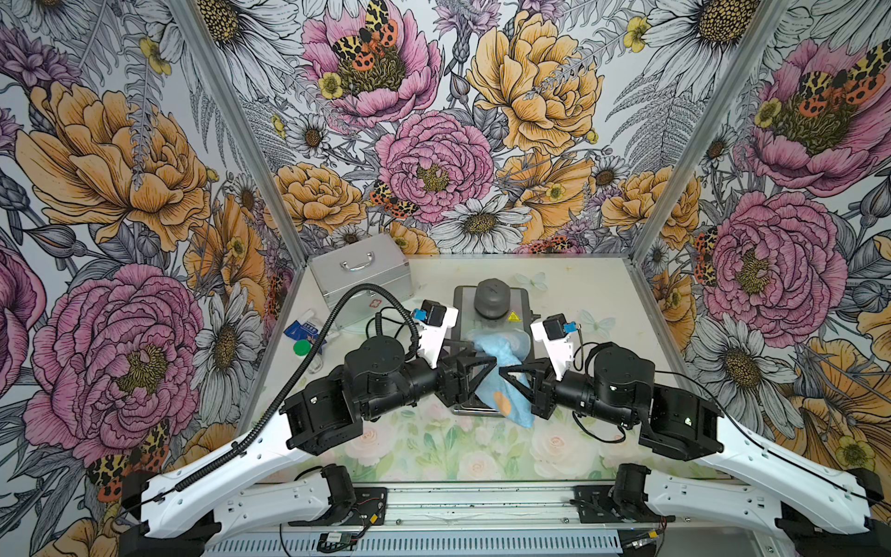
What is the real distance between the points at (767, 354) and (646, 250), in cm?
54.0
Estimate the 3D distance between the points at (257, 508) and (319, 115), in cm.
85.8
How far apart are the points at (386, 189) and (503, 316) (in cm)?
57.5
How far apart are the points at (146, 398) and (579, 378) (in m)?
0.762
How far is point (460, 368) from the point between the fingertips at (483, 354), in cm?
9.2
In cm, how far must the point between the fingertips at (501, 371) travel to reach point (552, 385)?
10.9
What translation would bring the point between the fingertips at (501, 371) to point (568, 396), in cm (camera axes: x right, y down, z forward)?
8.7, 1.7, -8.5
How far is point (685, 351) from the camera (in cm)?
103.0
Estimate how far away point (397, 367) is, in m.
0.421
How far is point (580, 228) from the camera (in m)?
1.193
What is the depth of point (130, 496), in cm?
41.1
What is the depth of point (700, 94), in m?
0.871
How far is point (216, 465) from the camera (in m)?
0.417
